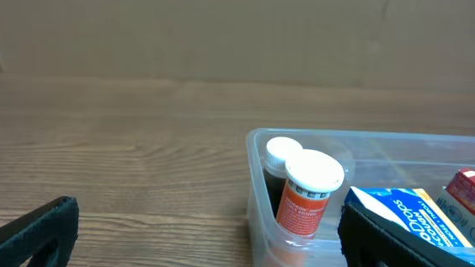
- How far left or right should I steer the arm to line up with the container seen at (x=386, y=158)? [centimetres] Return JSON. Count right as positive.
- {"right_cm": 19}
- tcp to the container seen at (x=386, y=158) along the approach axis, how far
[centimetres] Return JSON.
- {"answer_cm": 16}
